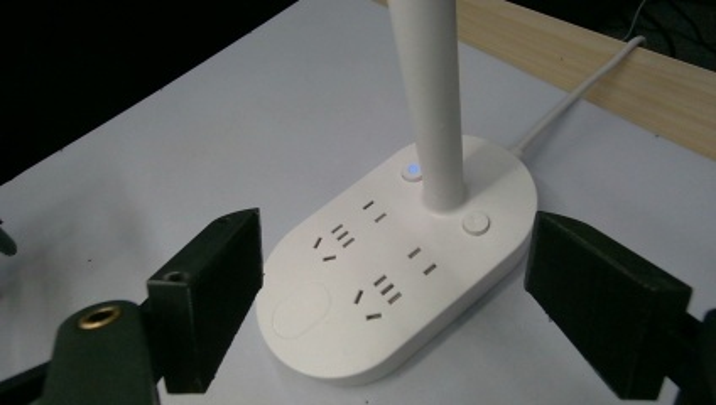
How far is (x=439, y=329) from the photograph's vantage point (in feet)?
0.639

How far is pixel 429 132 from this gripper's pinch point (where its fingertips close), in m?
0.065

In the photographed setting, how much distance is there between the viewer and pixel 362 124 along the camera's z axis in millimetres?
311

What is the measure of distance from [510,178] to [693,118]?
0.531 feet

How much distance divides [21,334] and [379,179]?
0.999ft

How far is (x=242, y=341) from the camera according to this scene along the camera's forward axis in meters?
0.232

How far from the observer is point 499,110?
11.05 inches

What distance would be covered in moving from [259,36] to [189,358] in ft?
1.457

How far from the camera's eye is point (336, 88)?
1.134ft

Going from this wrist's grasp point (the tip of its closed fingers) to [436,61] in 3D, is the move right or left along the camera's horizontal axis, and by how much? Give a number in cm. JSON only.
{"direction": "right", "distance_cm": 2.0}

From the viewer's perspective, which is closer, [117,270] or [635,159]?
[635,159]

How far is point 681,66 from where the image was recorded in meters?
0.283

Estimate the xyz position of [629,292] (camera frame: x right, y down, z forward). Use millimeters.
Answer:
(50, 17, 67)

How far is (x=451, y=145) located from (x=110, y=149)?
38.2cm

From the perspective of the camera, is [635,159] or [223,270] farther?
[635,159]

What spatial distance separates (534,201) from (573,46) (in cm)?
21.1

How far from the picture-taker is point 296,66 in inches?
15.06

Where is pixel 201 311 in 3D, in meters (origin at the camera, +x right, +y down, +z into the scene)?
(-0.028, 0.020, 0.067)

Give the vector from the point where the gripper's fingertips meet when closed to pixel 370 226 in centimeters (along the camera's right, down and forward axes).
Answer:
(-0.1, 0.8, 10.5)

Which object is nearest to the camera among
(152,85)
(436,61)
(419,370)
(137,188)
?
(436,61)

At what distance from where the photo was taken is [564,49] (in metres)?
0.326

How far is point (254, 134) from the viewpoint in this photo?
0.342m

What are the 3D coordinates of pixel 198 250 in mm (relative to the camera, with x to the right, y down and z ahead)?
(-32, 10, 75)

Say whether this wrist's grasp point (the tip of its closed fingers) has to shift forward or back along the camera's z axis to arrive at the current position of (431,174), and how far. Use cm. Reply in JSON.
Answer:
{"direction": "forward", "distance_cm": 7.4}

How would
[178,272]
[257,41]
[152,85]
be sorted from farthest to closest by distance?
[152,85]
[257,41]
[178,272]

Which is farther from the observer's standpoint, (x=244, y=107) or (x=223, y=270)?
(x=244, y=107)

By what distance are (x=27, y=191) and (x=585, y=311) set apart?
51.0 cm
